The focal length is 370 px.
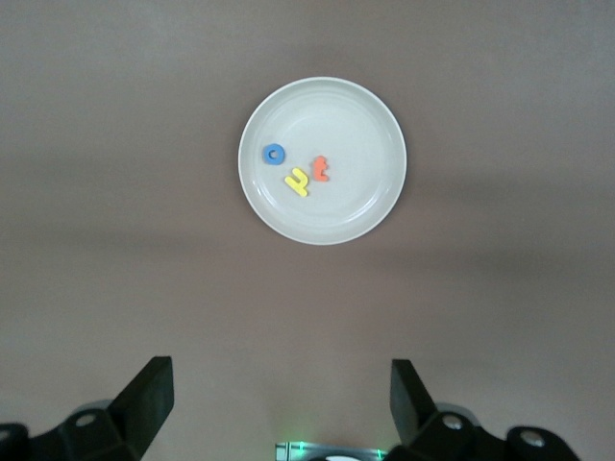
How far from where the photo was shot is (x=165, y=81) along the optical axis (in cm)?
44.0

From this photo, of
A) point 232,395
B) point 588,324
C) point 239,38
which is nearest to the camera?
point 239,38

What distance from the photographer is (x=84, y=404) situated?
63.1 centimetres

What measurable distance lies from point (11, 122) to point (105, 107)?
0.424ft

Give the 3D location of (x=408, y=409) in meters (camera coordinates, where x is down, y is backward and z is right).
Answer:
(0.058, -0.120, 0.032)

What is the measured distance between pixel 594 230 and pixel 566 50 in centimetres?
22.4

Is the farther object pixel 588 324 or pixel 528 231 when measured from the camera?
pixel 588 324

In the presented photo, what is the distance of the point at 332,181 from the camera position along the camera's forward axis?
46.4 cm

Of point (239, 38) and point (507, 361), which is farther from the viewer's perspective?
point (507, 361)

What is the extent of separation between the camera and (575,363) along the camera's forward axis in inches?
21.16

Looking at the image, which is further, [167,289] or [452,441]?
[167,289]

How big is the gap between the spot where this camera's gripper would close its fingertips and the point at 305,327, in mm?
392

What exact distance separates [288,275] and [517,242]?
0.306m

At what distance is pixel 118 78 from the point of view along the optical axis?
1.452 feet

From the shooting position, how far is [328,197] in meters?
0.471

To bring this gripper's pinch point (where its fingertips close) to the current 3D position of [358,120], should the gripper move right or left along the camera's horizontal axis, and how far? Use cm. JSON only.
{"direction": "right", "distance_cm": 6.8}

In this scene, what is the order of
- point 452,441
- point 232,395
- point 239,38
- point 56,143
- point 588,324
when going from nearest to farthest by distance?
point 452,441 → point 239,38 → point 56,143 → point 588,324 → point 232,395

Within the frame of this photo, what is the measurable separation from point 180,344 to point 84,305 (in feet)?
0.511

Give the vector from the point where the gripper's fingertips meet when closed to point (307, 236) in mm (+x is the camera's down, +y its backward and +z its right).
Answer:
(-54, -316, 7)

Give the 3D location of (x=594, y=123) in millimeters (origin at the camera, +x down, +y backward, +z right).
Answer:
(-126, -426, 329)

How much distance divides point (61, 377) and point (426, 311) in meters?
0.599

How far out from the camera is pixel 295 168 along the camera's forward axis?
0.456 meters

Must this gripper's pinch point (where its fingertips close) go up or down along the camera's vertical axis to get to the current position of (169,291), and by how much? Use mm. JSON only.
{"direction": "down", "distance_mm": 27}

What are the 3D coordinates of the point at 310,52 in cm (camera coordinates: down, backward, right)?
(-20.4, -42.1, 0.1)

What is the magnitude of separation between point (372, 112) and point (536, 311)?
1.179 ft

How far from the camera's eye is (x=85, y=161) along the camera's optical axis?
481 millimetres

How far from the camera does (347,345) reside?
553mm
